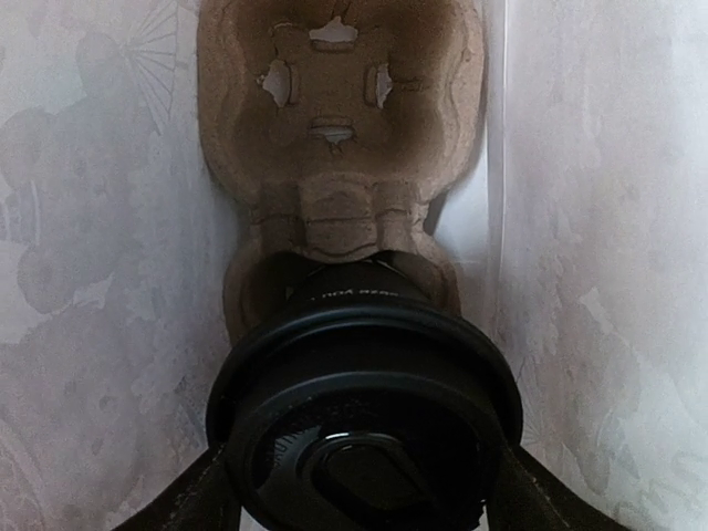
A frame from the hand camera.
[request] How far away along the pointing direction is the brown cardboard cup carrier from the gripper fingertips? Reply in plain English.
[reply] Something like 0.119 meters.
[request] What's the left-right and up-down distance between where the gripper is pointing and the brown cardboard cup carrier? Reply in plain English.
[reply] Jog 0.011 meters to the left and 0.088 meters up.
